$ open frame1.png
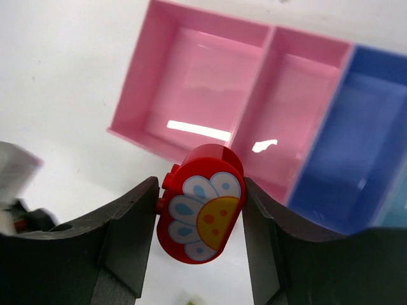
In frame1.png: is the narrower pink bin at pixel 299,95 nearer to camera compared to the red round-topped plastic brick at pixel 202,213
Nope

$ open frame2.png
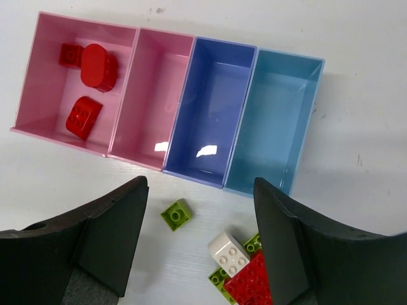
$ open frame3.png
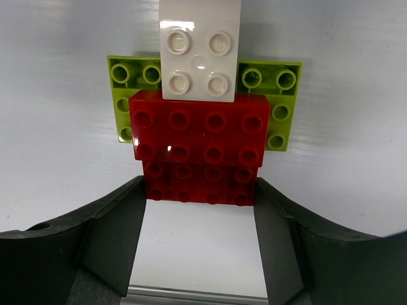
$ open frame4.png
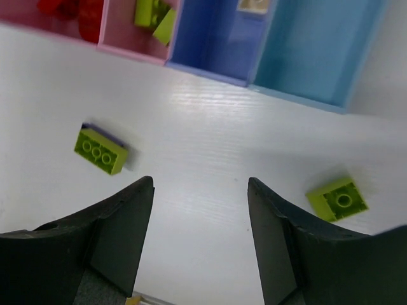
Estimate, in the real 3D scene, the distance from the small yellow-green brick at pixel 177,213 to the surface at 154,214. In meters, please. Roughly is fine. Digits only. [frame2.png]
0.04

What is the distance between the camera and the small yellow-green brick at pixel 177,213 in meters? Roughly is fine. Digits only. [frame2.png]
0.35

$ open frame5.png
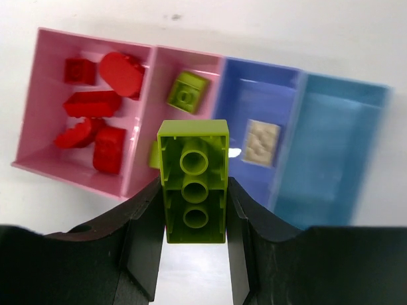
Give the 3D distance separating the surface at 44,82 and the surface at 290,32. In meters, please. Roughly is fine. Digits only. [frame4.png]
0.34

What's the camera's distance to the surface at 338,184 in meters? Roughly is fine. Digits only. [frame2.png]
0.33

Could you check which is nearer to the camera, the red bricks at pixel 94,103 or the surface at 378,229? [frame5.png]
surface at 378,229

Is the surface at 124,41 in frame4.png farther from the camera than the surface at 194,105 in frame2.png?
Nope

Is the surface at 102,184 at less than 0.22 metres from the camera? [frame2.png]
Nope

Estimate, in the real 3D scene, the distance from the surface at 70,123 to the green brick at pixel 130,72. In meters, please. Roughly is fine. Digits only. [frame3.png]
0.08

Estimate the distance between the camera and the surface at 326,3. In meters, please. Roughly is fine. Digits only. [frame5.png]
0.29

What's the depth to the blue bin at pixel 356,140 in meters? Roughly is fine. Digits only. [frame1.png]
0.28

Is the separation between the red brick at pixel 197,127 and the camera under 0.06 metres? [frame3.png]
Nope

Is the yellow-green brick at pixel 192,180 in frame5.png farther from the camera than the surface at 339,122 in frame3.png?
Nope

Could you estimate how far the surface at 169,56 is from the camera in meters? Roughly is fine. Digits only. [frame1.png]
0.35

